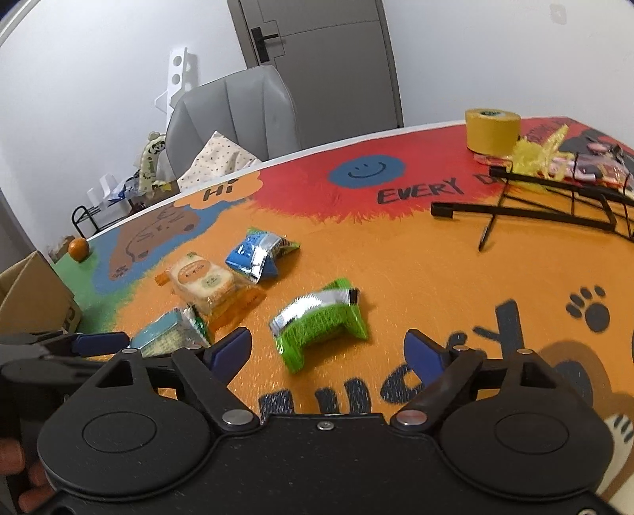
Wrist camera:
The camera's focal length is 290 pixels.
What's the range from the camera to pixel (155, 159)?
Pixel (155, 159) sits about 136.1 centimeters away.
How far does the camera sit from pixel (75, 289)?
Estimated at 32.2 centimeters.
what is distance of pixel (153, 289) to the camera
27.2 centimeters.
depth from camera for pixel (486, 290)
Close to 18.3 centimeters.
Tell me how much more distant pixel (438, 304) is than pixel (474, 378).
About 11.0 centimeters further away.
